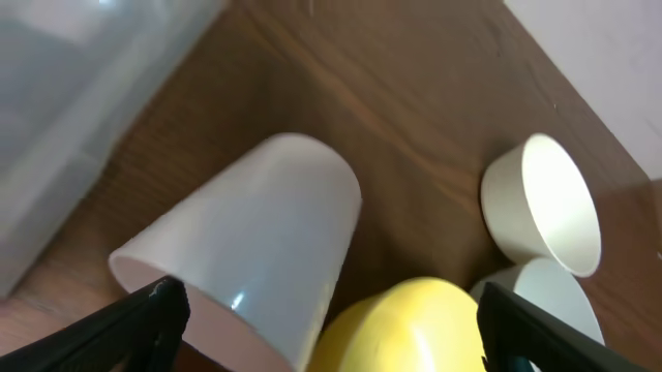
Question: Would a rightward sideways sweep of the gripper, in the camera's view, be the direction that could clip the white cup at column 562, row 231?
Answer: yes

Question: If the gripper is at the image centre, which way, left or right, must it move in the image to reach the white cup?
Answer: right

